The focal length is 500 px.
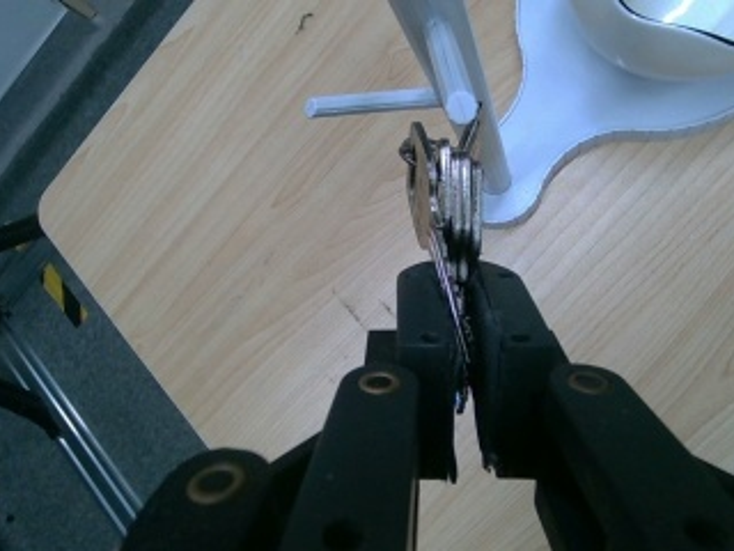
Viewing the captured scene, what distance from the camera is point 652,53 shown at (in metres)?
0.233

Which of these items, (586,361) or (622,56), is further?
(586,361)

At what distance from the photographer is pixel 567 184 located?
11.93 inches

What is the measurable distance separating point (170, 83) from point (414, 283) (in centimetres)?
38.9

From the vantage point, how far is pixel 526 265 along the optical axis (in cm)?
30.8

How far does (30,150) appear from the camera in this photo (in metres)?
1.335

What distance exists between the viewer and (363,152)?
1.159 feet

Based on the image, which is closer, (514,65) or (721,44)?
(721,44)

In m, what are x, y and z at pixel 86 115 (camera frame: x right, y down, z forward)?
(-0.694, -0.396, 1.284)

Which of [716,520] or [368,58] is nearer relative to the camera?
[716,520]

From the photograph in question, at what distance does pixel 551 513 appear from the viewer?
7.1 cm

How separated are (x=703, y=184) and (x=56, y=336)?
56.96 inches

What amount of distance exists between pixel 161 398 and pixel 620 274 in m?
1.130

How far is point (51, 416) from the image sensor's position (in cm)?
129.9

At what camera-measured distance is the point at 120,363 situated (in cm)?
123.7

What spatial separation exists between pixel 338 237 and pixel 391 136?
7.9 centimetres

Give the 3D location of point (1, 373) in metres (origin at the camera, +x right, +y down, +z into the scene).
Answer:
(-0.956, 0.256, 1.373)
